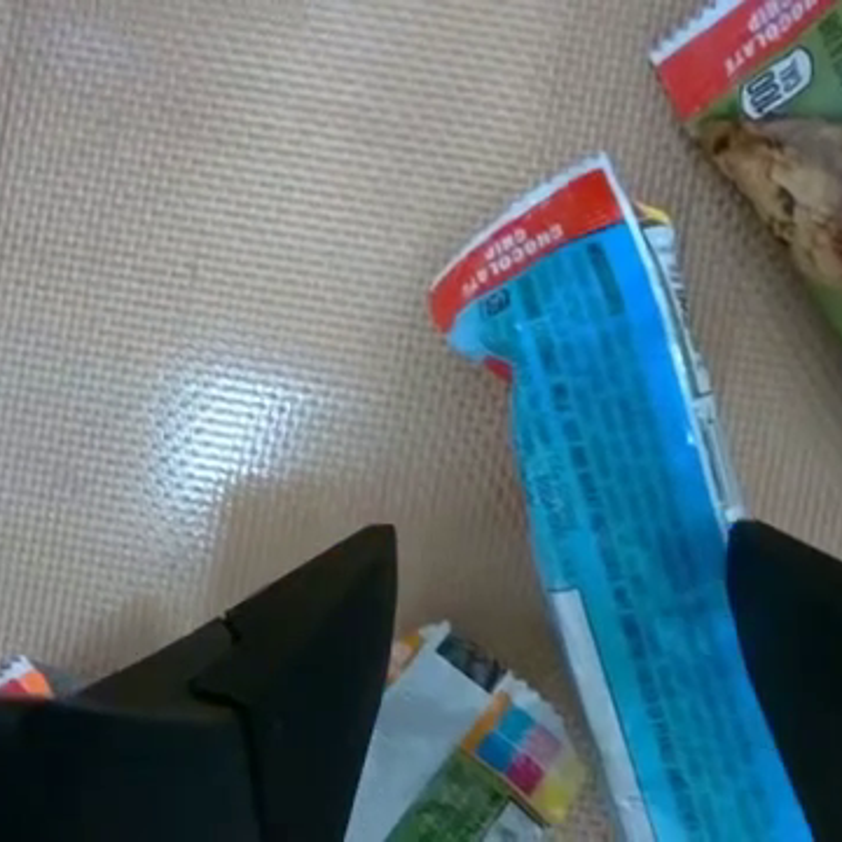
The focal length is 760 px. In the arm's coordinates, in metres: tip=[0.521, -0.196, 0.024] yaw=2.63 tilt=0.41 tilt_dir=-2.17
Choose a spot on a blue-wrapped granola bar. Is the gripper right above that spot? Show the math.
Blue-wrapped granola bar: pixel (623, 471)
Where the gripper would land: (565, 557)
Error right in the image ≈ 0.009 m
Error up in the image ≈ 0.013 m
Image right, in the arm's axes = (cos(yaw), sin(yaw)) = (cos(2.63), sin(2.63)) = (-0.872, 0.490)
Image up, in the arm's axes = (-sin(yaw), cos(yaw)) = (-0.490, -0.872)
Move = error right · image right + error up · image up = 0.009 · (-0.872, 0.490) + 0.013 · (-0.490, -0.872) = (-0.014, -0.007) m
Goal = tip + move = (0.521, -0.196) + (-0.014, -0.007) = (0.507, -0.203) m
Length of the move = √((-0.014)² + (-0.007)²) = 0.016 m
Lined up (within 0.02 m)? 0.016 < 0.02, so yes
